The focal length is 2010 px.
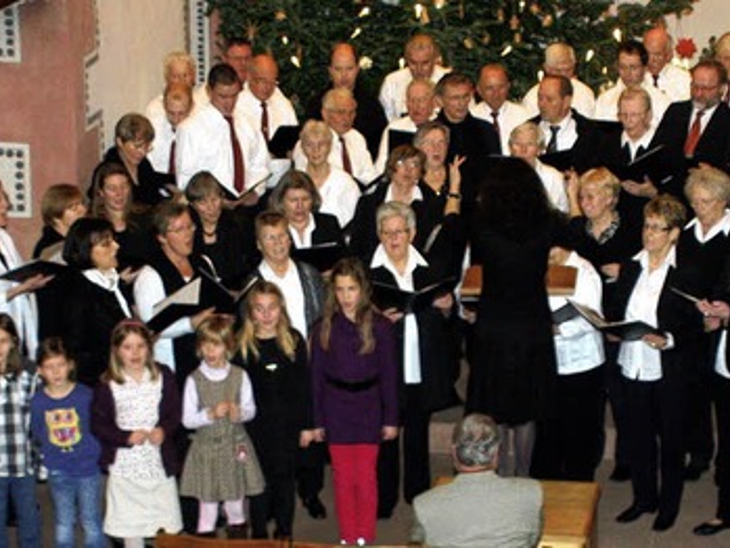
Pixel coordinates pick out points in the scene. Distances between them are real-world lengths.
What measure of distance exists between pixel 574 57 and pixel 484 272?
3.76 metres

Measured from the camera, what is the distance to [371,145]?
458 inches

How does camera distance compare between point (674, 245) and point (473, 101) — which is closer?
point (674, 245)

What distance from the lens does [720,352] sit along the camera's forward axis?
835 cm

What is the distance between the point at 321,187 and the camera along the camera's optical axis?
9.63 m

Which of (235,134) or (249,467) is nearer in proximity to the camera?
(249,467)

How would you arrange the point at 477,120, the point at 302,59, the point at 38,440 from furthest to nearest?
the point at 302,59
the point at 477,120
the point at 38,440

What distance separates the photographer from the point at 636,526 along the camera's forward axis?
8.79 meters

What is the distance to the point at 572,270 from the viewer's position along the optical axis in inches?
344

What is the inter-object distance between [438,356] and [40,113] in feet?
8.60

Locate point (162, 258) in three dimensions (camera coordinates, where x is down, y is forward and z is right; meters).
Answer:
(-0.07, 8.50, -0.86)

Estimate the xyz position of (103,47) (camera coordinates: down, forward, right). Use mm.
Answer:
(-1215, 10794, -1399)

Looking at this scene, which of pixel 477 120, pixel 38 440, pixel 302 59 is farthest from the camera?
pixel 302 59

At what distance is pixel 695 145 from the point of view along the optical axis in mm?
10566

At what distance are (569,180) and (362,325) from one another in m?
2.06

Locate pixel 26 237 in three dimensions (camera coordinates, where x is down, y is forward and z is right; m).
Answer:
(-0.18, 10.18, -1.71)

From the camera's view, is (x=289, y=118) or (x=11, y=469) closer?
(x=11, y=469)

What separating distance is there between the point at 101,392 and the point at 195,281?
673mm

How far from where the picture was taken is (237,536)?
8017 millimetres

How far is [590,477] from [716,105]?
8.33 ft

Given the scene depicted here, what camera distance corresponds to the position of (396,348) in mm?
8430

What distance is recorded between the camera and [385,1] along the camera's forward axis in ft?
42.9

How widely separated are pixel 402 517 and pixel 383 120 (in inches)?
135
